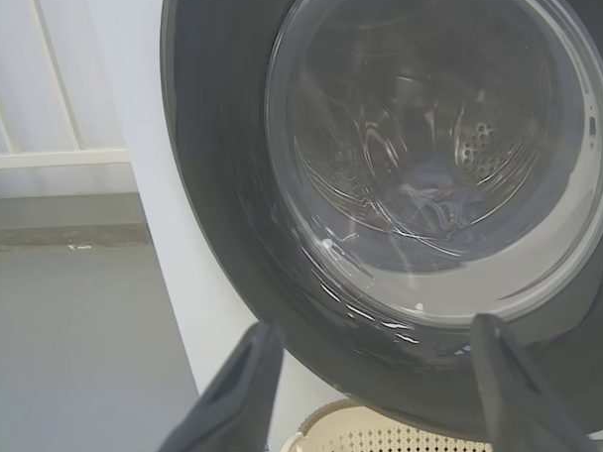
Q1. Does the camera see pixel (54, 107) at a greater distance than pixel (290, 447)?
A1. yes

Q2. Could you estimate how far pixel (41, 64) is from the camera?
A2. 1164 millimeters

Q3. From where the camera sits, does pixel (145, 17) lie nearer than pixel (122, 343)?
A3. yes

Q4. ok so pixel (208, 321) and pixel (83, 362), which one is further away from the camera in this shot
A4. pixel (83, 362)

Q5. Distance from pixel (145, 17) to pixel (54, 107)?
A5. 895 millimeters

